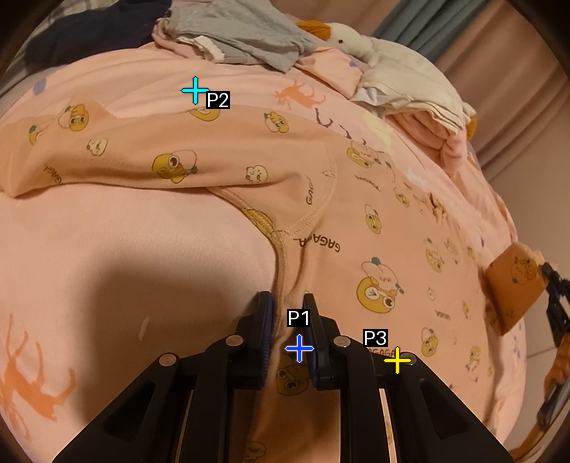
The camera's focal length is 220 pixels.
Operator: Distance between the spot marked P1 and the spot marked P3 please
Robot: about 0.051 metres
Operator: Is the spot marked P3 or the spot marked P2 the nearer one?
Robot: the spot marked P3
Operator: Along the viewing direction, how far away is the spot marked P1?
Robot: about 0.100 metres
